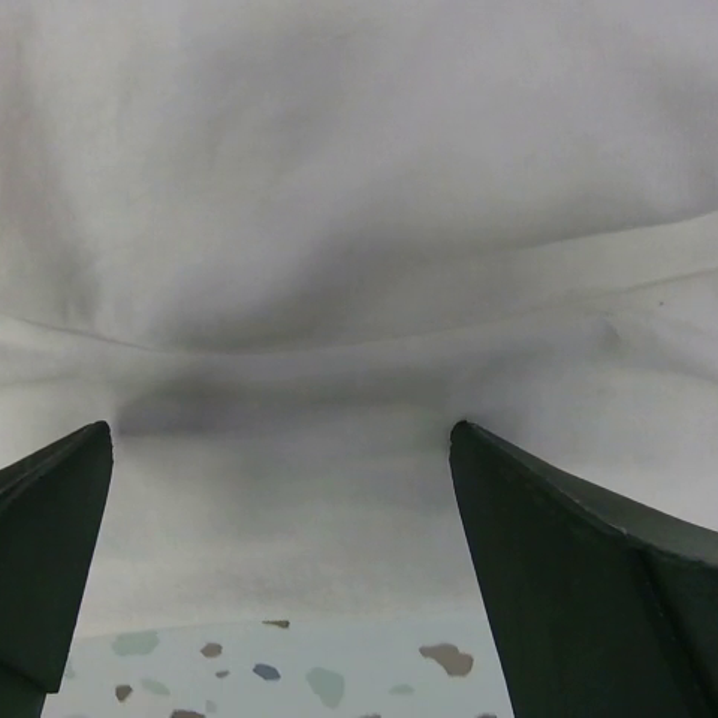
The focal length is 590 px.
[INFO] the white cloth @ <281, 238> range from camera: 13.2 cm
